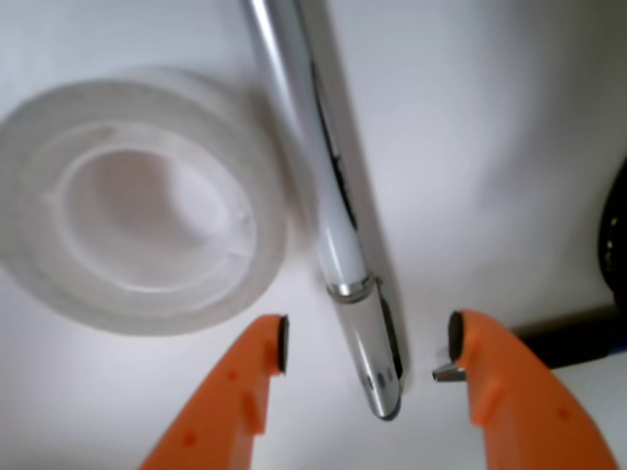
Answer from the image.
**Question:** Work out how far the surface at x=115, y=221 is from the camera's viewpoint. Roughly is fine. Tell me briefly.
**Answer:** Looks like 6 centimetres.

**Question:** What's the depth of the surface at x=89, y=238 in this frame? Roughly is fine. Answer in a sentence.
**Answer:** It's roughly 6 centimetres from the lens.

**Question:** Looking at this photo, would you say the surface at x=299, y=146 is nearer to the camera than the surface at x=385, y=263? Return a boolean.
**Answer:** true

